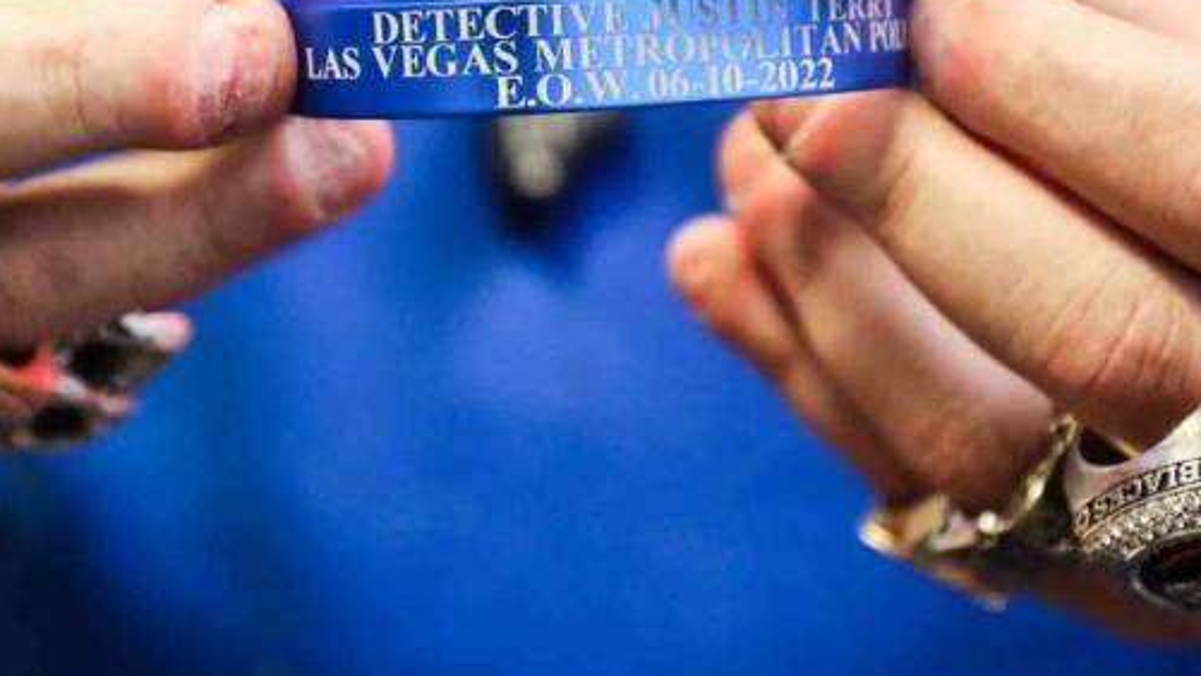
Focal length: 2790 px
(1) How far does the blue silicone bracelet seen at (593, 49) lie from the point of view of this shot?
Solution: about 28.2 centimetres
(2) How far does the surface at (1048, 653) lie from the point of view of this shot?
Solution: about 40.4 centimetres
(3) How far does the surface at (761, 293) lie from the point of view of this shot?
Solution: about 33.5 centimetres
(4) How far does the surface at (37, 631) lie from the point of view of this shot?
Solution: about 41.6 centimetres
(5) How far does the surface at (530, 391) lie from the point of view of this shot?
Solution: about 39.8 centimetres
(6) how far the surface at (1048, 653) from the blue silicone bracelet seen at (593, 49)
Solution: about 16.3 centimetres
